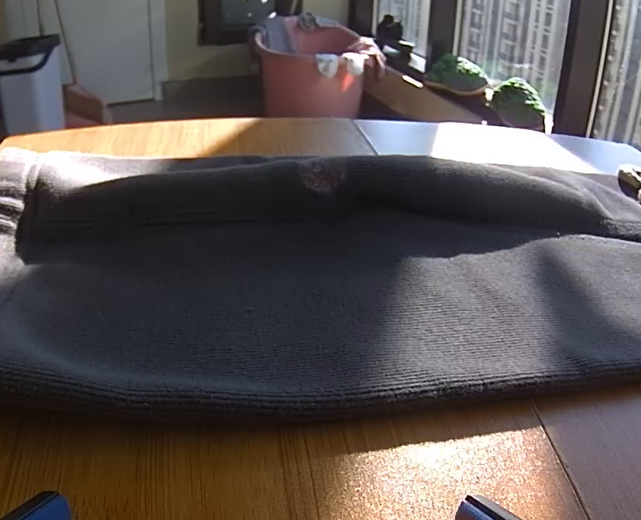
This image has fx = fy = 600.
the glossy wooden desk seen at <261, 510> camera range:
0.14 m.
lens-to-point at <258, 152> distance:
0.37 m.
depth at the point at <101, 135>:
0.39 m.
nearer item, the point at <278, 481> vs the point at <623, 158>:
The point at <278, 481>.
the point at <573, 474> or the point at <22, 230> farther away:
The point at <22, 230>.
